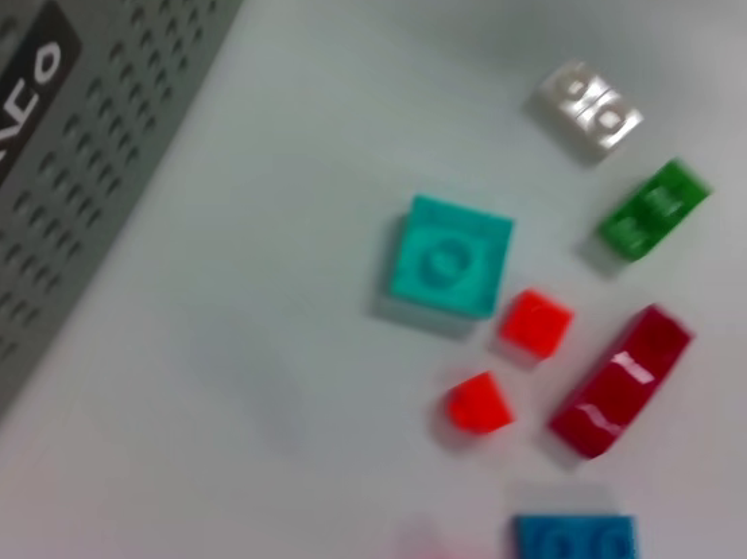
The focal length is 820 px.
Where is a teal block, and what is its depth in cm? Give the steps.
Location: (448, 268)
Edges: (401, 245), (502, 271)
Size in the image = sqrt((502 - 401)**2 + (271 - 245)**2) = 104 px
Actual size ~ 3.1 cm
Distance from the camera = focal length * actual size / size in the image = 820 * 3.1 / 104 = 24.4 cm
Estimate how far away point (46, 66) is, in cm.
16.3
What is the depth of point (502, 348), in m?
0.25
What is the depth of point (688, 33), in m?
0.28
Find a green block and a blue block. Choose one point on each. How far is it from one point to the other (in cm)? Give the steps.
Green block: pixel (641, 224), depth ~ 25.5 cm
Blue block: pixel (548, 538), depth ~ 22.8 cm
Offset in the image plane ~ 9.5 cm
Depth offset = 25.5 - 22.8 = 2.7 cm
Total distance = sqrt(offset in the image plane**2 + depth offset**2) = sqrt(9.5**2 + 2.7**2) = 9.9 cm
